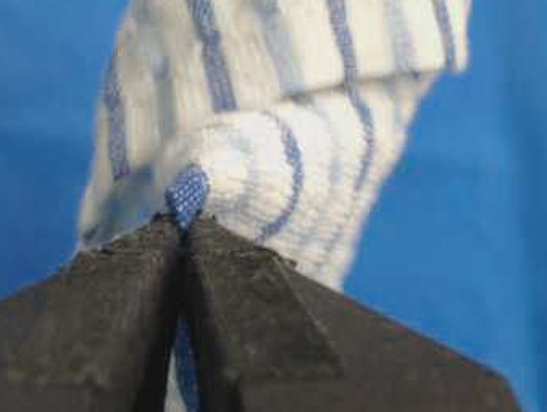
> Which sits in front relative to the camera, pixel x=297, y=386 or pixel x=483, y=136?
pixel x=297, y=386
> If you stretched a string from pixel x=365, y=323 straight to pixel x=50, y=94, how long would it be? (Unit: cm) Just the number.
39.8
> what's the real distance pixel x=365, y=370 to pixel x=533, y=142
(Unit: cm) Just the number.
40.9
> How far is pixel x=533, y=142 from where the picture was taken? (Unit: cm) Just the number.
48.8
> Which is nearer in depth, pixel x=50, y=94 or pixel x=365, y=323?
pixel x=365, y=323
